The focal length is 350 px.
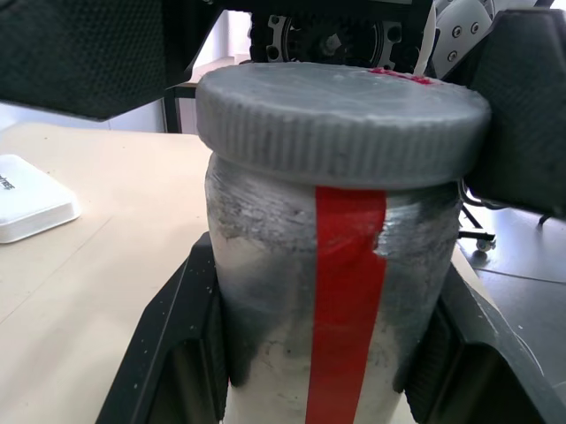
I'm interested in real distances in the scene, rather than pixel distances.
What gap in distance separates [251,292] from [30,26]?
0.210 feet

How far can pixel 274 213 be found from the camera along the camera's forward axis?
0.177ft

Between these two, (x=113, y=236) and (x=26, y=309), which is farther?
(x=113, y=236)

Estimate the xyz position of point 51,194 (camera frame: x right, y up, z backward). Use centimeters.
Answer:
(-26.4, 2.2, -39.3)

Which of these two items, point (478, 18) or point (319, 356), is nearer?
point (319, 356)

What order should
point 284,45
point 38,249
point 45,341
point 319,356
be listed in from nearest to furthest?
point 319,356
point 284,45
point 45,341
point 38,249

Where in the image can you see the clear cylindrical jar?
(344,310)

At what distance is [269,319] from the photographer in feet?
0.192

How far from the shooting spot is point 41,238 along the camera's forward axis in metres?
0.360

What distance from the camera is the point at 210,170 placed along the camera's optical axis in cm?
6.1

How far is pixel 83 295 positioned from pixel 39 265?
71 millimetres

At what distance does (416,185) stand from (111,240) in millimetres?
369

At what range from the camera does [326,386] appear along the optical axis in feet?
0.204

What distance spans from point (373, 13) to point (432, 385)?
0.096m

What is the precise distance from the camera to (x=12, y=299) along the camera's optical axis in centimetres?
28.1

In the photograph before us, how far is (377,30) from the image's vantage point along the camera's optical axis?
0.106 meters

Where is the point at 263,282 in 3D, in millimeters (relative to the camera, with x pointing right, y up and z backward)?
(-3, -11, -57)

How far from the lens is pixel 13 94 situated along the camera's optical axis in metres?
0.069
